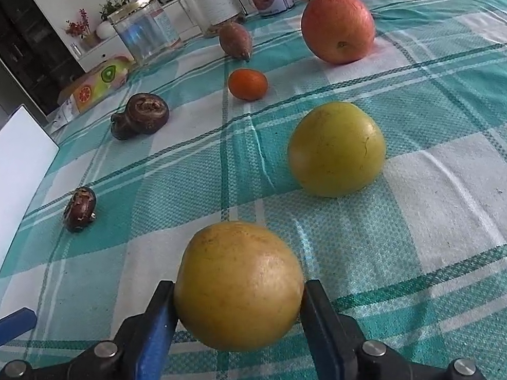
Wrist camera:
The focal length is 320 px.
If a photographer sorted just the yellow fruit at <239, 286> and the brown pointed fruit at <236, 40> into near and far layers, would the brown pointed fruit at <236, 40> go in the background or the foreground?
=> the background
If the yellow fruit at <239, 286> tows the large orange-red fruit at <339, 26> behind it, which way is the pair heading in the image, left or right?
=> left
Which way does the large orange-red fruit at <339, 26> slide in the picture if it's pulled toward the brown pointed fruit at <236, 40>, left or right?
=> left
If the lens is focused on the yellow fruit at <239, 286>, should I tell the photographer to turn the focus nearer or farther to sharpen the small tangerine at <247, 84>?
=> farther
